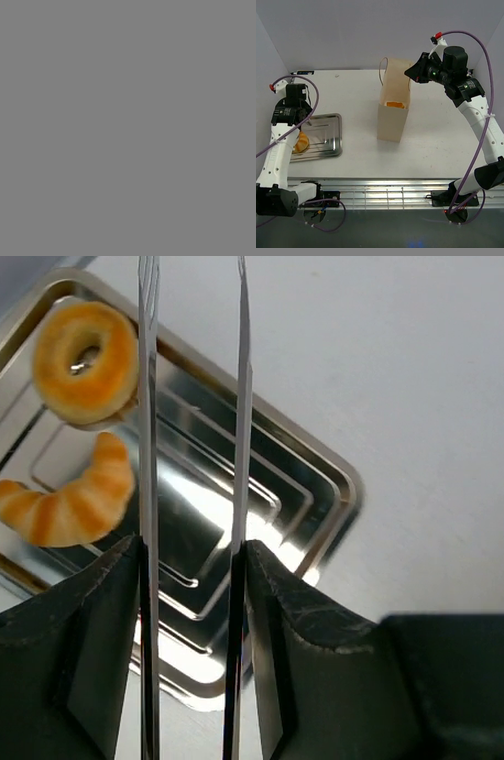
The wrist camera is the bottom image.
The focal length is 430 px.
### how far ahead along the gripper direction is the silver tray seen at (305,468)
19.4cm

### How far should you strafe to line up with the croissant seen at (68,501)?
left 10.4cm

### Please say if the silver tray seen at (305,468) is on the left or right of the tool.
right

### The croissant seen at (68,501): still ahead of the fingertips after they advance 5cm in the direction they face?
yes

